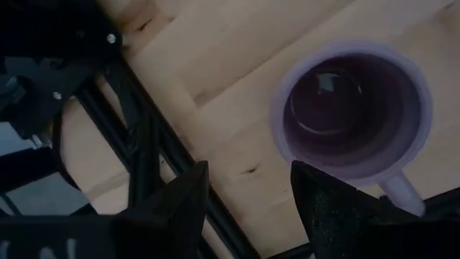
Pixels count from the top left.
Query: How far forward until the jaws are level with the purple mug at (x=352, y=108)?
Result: 120 mm
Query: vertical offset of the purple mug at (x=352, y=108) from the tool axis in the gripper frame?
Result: up: 1 mm
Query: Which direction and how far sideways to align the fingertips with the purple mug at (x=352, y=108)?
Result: right: 105 mm
